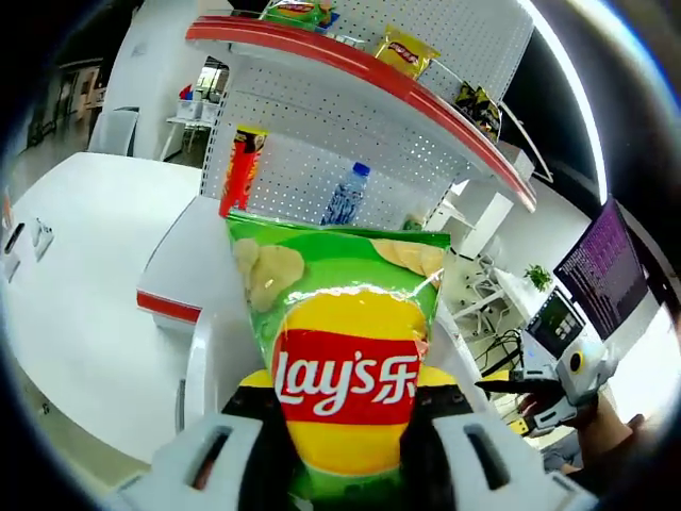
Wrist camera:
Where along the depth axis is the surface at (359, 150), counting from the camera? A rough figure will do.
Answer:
The surface at (359, 150) sits about 0.53 m away.
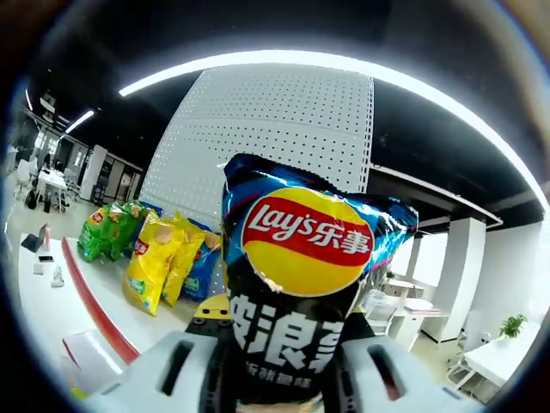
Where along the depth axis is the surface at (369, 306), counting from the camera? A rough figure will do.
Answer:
The surface at (369, 306) sits about 1.88 m away.
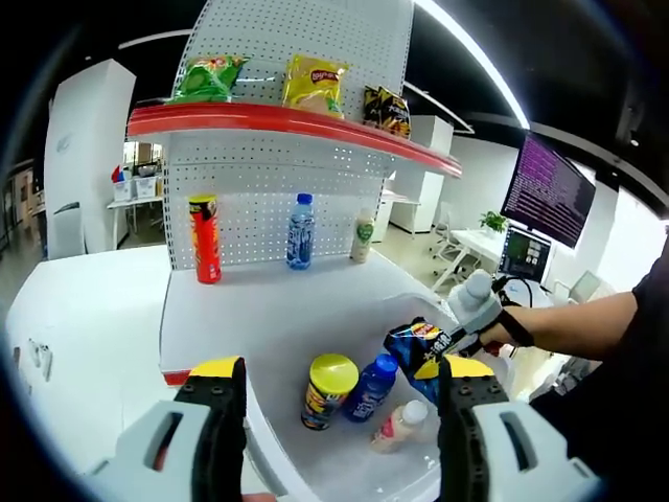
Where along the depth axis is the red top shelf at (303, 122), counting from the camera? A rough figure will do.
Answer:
The red top shelf at (303, 122) sits about 0.26 m away.
